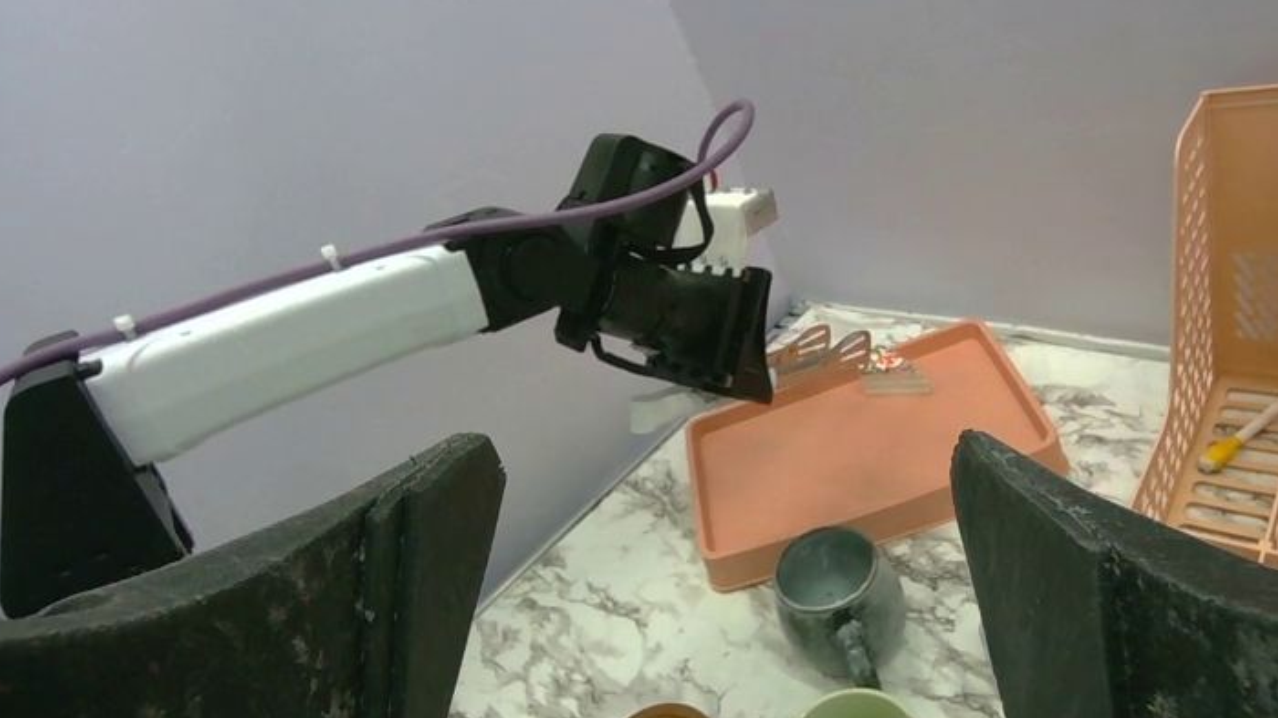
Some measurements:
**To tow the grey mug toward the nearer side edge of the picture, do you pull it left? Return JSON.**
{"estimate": "no"}

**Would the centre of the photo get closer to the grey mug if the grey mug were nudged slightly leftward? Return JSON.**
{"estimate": "yes"}

